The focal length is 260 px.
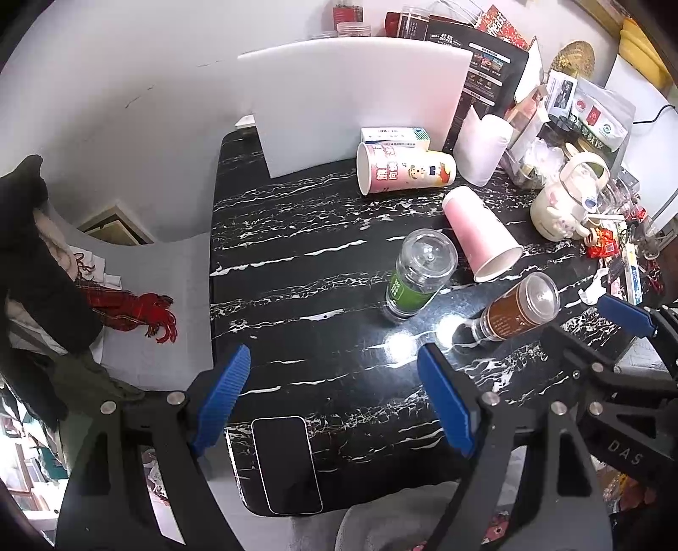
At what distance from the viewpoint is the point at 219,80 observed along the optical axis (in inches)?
16.27

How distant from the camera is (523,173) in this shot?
0.392 metres

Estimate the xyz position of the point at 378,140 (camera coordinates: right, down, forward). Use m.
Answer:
(0.074, -0.223, 0.397)

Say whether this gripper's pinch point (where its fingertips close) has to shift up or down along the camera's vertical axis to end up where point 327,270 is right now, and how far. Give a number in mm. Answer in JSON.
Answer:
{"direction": "up", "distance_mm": 36}

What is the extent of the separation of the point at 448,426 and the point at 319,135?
45.1 cm

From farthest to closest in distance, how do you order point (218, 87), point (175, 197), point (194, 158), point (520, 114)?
point (175, 197) → point (194, 158) → point (218, 87) → point (520, 114)

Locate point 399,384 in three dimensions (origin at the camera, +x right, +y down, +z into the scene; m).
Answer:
(0.084, 0.145, 0.306)

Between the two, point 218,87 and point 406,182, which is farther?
point 218,87

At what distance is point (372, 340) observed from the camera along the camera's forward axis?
333 millimetres

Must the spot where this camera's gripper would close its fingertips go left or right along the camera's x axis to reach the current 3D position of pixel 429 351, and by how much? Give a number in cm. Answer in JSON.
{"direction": "right", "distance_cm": 4.3}

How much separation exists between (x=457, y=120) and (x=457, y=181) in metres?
0.148

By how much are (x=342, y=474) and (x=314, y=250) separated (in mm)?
322

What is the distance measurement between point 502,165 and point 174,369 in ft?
3.203

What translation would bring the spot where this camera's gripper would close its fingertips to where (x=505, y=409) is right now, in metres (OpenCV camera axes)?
(0.059, 0.012, -0.065)

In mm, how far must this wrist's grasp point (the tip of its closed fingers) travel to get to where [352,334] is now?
214

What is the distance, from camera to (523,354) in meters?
0.305

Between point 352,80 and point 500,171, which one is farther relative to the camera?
point 500,171

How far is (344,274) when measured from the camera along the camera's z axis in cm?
37.5

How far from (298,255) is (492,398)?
1.133 feet

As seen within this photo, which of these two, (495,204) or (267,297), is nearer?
(267,297)

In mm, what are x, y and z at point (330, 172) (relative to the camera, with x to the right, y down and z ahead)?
(-8, -185, 463)

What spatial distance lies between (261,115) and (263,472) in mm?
520

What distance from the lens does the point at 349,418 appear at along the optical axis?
291mm

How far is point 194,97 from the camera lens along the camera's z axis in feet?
1.412

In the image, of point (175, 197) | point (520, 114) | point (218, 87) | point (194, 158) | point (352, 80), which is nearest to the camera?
point (352, 80)

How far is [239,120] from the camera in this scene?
20.32 inches

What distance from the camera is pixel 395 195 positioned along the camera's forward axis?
1.425 ft
